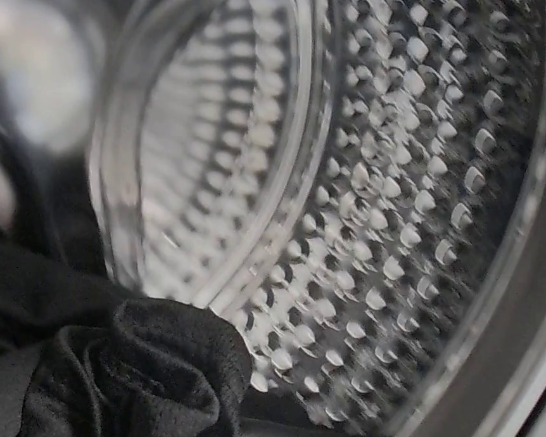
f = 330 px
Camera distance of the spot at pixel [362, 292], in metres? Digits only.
0.268
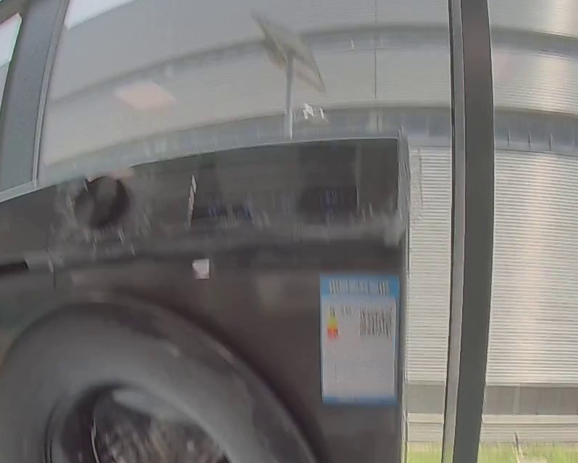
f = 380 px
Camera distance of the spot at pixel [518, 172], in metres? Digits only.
0.847
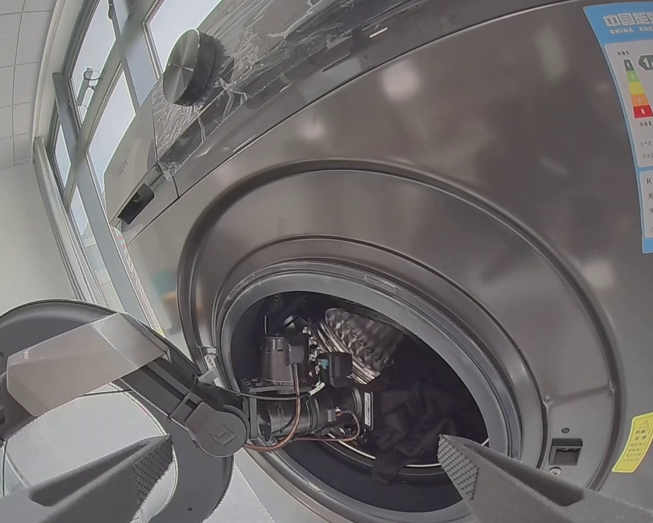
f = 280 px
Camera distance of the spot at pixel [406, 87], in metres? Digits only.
0.127
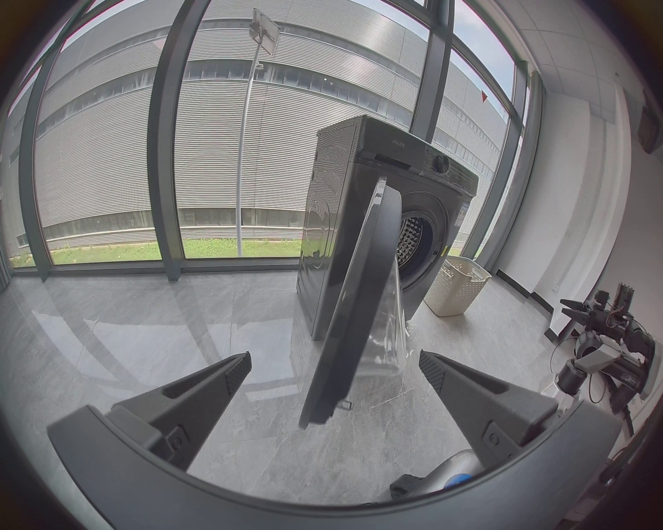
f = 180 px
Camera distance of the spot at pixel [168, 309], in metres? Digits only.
0.698
